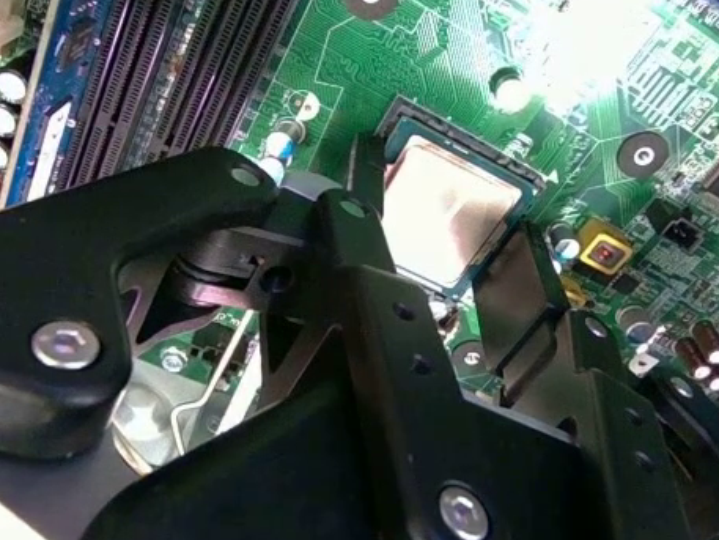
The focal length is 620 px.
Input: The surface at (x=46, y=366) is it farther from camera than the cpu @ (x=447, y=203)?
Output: No.
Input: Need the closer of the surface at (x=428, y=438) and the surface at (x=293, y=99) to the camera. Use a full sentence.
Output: Between the surface at (x=428, y=438) and the surface at (x=293, y=99), the lens is nearest to the surface at (x=428, y=438).
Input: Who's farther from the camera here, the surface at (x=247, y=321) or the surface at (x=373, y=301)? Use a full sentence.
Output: In this photo, of the surface at (x=247, y=321) and the surface at (x=373, y=301), the more distant one is the surface at (x=247, y=321).
